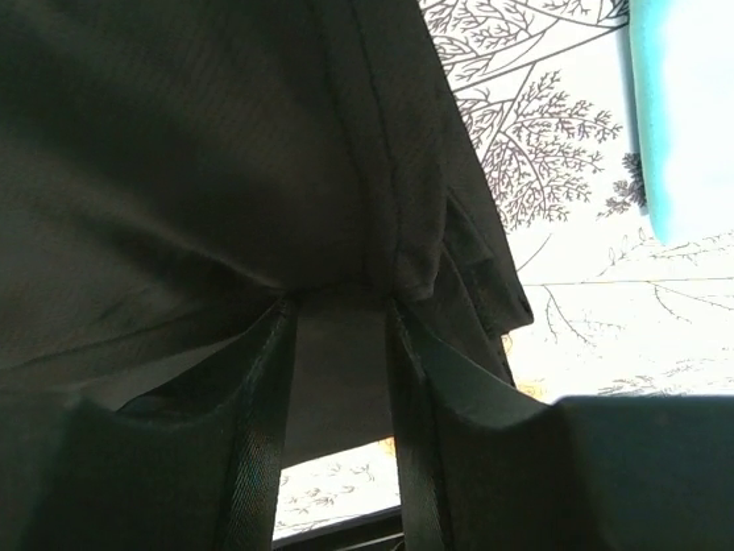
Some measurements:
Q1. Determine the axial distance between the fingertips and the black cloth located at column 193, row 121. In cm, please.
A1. 0.9 cm.

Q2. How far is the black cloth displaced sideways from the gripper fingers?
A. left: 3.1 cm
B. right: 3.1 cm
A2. A.

